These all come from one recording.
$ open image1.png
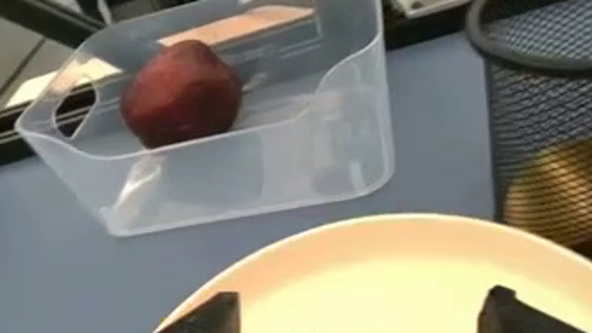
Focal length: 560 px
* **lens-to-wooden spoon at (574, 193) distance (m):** 0.192
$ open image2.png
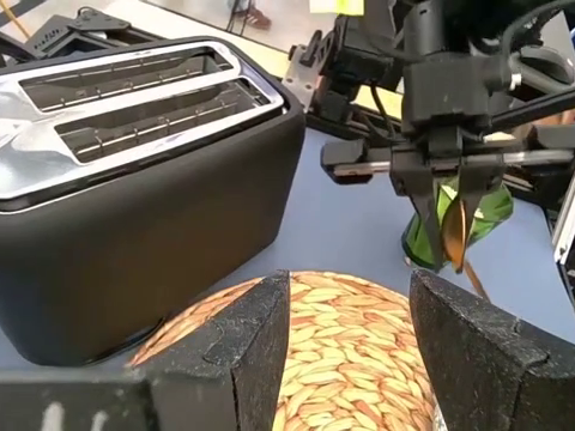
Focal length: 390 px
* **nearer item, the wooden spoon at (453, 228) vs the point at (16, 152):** point at (16, 152)
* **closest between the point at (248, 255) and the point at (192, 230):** point at (192, 230)
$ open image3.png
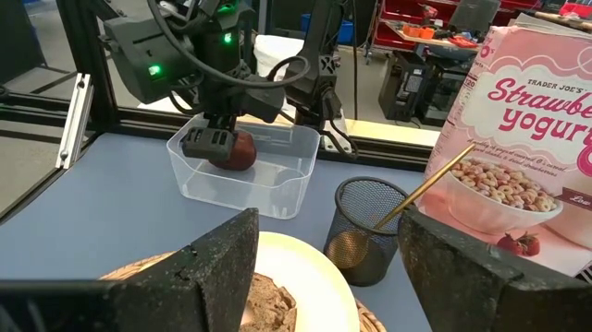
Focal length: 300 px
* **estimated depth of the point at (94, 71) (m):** 0.464
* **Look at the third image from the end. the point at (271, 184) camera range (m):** 0.289
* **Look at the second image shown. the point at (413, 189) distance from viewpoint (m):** 0.267
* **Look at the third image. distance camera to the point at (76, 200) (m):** 0.390
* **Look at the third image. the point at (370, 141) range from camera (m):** 0.585
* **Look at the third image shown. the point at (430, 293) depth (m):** 0.083
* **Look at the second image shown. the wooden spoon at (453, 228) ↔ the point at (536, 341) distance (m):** 0.218
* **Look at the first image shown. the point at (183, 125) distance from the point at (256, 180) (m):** 0.084
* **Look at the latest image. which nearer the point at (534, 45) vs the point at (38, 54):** point at (534, 45)
